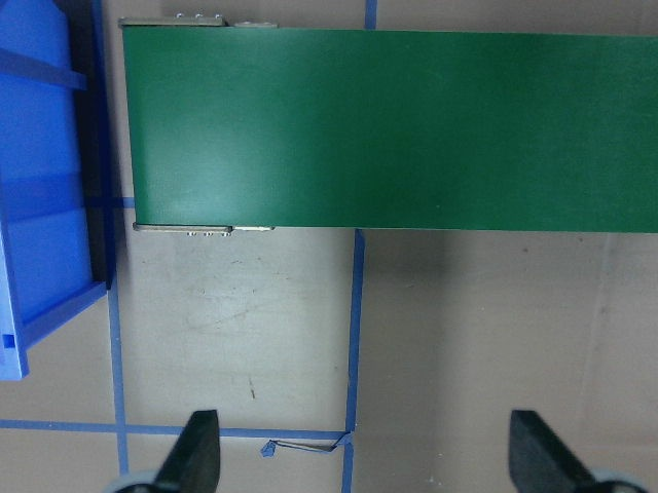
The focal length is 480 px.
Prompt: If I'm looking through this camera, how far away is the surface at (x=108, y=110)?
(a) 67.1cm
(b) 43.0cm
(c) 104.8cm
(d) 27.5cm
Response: (b)

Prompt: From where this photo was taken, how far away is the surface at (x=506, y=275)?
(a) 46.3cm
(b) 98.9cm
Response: (a)

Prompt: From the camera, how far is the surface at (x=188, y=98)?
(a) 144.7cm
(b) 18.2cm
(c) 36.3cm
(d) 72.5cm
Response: (c)

